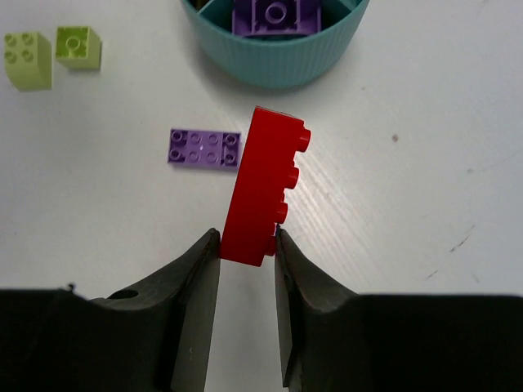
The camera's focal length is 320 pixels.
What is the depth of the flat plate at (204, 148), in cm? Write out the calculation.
True size ≈ 3.3 cm
Opposite edges: (202, 168), (206, 130)
Apparent size = √((206 − 202)² + (168 − 130)²) = 38 px
Depth = focal length × true size / apparent size = 320 × 3.3 / 38 = 27.8 cm
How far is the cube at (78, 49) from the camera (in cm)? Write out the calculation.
True size ≈ 3.8 cm
Opposite edges: (78, 26), (78, 69)
Apparent size = 69 − 26 = 43 px
Depth = focal length × true size / apparent size = 320 × 3.8 / 43 = 28.3 cm
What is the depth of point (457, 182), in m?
0.29
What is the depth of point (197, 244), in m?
0.12
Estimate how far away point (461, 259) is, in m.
0.28
